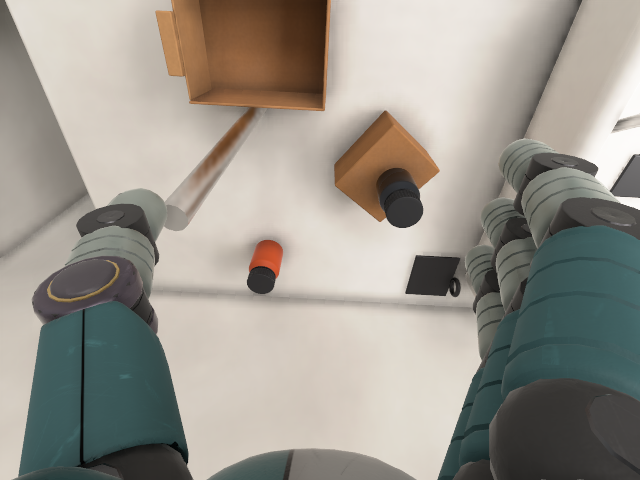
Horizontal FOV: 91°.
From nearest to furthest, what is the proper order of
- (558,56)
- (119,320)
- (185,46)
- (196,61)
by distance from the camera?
(119,320), (185,46), (196,61), (558,56)

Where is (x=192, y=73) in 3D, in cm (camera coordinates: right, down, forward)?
(-17.5, -22.9, 43.2)

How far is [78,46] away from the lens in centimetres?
48.9

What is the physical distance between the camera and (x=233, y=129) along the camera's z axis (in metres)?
0.382

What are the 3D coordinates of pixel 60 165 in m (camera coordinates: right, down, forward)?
(-0.870, -0.250, 1.054)

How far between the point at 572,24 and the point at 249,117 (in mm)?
474

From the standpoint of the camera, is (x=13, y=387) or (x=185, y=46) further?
(x=13, y=387)

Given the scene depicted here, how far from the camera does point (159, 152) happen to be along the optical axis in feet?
1.922

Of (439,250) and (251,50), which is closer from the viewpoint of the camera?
(251,50)

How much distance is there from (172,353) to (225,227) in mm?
286

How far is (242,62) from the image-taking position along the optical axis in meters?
0.491

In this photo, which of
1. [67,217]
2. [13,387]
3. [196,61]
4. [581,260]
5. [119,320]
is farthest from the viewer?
[67,217]

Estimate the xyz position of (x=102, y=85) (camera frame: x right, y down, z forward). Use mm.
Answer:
(-361, -256, 521)

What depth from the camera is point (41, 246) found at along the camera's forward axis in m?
0.921

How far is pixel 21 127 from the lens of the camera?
0.912 meters

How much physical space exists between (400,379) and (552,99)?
55.1cm

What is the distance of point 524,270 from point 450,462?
84 mm

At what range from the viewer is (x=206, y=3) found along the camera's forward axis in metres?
0.449

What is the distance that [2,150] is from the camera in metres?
0.861

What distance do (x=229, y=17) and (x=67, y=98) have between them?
0.319 metres

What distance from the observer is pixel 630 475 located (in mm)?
43

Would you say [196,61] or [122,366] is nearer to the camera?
[122,366]

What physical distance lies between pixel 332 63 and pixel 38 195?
102.9cm
